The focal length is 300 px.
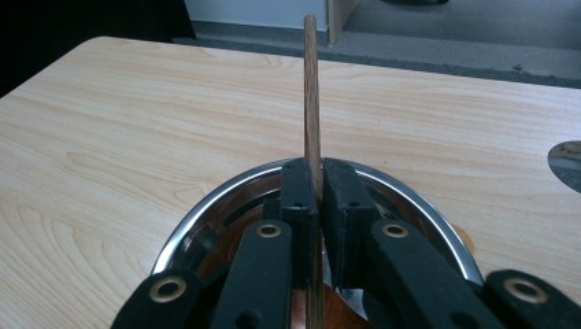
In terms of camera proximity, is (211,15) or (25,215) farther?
(211,15)

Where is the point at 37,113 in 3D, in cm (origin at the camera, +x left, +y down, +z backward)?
(26.4, -5.4, -31.0)

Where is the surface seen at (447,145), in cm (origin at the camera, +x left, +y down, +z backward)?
(-11.5, -1.3, -21.6)

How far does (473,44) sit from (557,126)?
132.4 cm

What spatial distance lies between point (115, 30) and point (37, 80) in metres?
1.101

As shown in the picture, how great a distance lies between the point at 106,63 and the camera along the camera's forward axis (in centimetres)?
35.9

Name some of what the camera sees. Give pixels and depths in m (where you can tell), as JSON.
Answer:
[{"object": "steel bowl", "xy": [206, 220], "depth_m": 0.147}, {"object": "wooden stick", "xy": [311, 89]}]

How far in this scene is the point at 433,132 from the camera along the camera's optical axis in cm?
22.6

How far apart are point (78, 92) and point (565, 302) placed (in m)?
0.405

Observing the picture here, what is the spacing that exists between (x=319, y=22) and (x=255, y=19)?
13.36 inches

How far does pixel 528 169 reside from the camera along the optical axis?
19.6cm

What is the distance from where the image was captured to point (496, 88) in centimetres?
24.7

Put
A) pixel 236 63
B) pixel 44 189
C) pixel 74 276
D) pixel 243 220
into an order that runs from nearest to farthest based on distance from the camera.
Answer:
pixel 243 220 < pixel 74 276 < pixel 44 189 < pixel 236 63

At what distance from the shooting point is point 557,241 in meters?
0.165

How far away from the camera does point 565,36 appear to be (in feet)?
4.079

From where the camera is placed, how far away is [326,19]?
53.03 inches

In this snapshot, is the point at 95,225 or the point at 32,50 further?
the point at 32,50

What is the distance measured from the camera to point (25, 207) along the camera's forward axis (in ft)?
0.753
